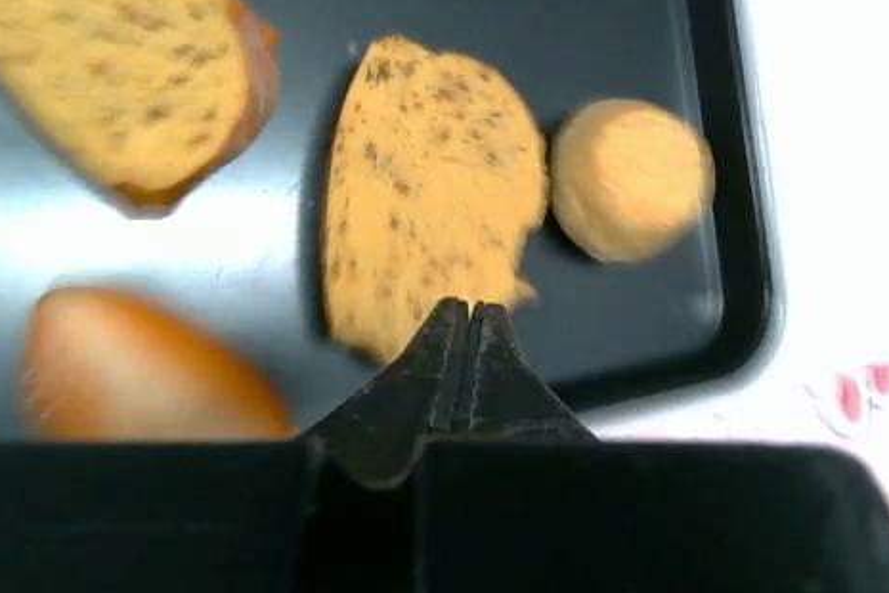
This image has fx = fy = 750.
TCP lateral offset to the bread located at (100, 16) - Left by 10.9 centimeters.
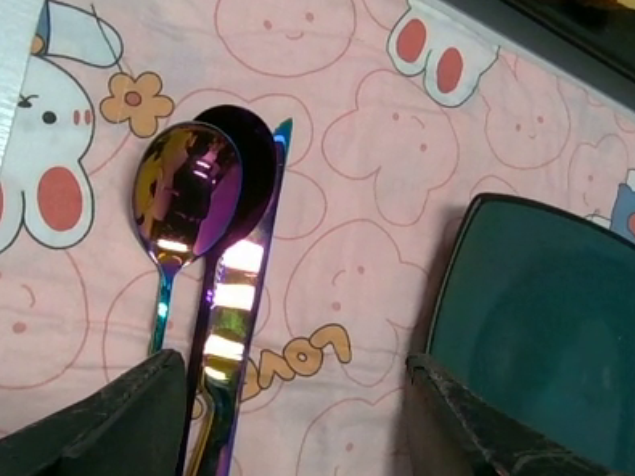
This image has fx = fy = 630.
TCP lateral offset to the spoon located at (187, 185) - Left by 4.0 centimeters.
